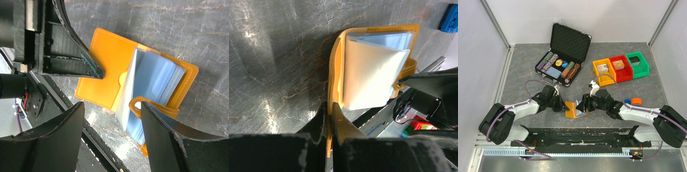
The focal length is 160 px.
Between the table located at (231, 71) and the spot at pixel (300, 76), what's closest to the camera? The table located at (231, 71)
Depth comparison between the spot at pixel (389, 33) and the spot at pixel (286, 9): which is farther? The spot at pixel (389, 33)
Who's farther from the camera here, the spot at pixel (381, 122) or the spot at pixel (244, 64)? The spot at pixel (381, 122)
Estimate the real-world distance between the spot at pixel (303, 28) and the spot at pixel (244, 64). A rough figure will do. Approx. 2 inches
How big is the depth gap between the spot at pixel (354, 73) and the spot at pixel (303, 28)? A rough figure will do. Approx. 2 inches
